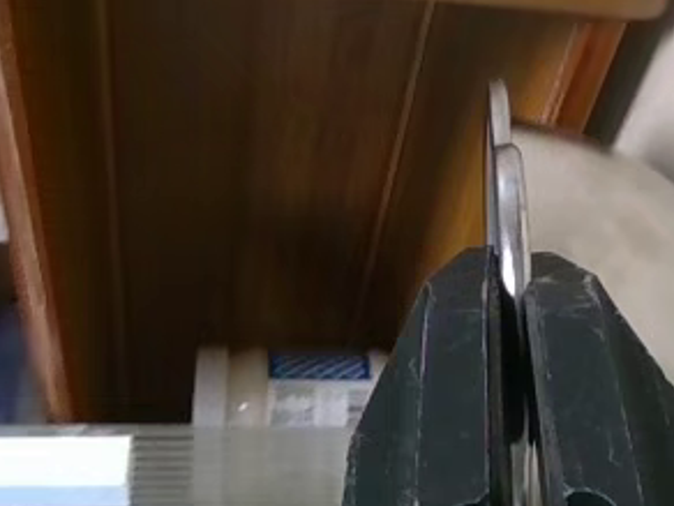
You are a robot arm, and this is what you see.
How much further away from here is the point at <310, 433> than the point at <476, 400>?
31.0 centimetres

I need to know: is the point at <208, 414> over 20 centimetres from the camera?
yes

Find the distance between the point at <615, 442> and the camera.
7.2 centimetres

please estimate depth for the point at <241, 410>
41.3 centimetres

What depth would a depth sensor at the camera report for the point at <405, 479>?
7.4 centimetres

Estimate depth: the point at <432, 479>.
7.2 centimetres

